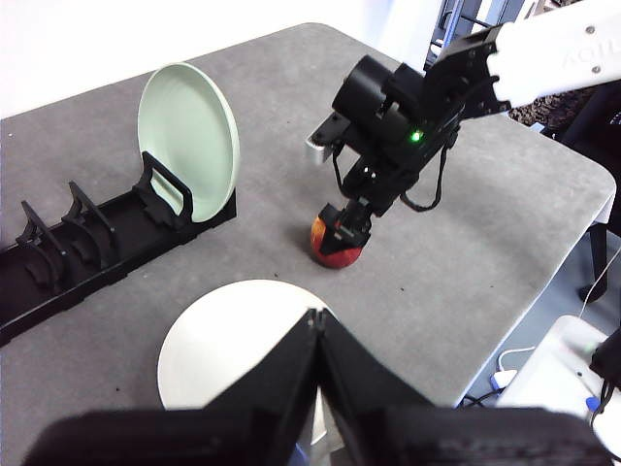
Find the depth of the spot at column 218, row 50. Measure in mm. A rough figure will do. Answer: 950
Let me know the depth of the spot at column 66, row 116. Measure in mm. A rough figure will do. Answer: 743
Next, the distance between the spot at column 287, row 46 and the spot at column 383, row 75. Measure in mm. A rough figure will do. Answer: 670
